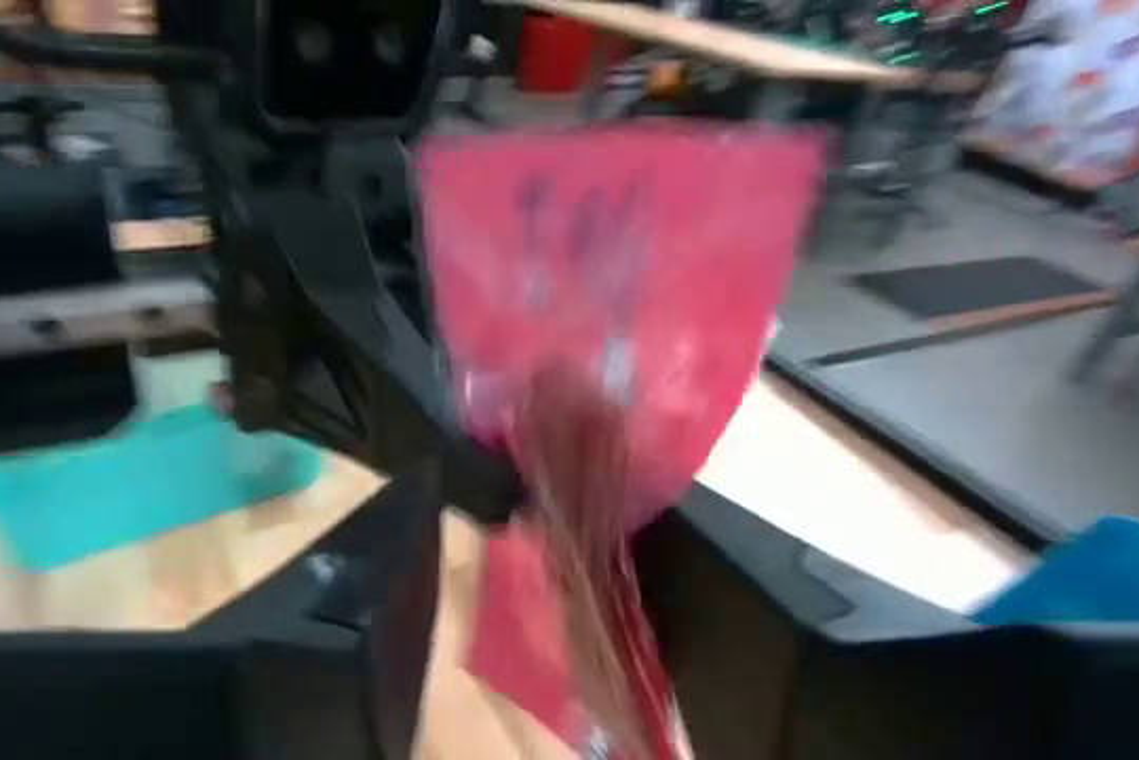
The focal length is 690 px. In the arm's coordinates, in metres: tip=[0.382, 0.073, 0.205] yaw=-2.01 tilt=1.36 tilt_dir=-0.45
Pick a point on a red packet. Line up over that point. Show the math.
Red packet: pixel (612, 233)
Where the gripper would land: (554, 493)
Gap right in the picture ≈ 0.001 m
Gap up in the picture ≈ -0.003 m
Picture right, in the arm's axes = (cos(yaw), sin(yaw)) = (cos(-2.01), sin(-2.01)) = (-0.425, -0.905)
Picture up, in the arm's axes = (-sin(yaw), cos(yaw)) = (0.905, -0.425)
Move = gap right × picture right + gap up × picture up = 0.001 × (-0.425, -0.905) + (-0.003) × (0.905, -0.425) = (-0.003, 0.000) m
Goal = tip + move = (0.382, 0.073) + (-0.003, 0.000) = (0.379, 0.073) m
Distance to move = √((-0.003)² + 0.000²) = 0.003 m
Already lined up (within 0.02 m)? 0.003 < 0.02, so yes
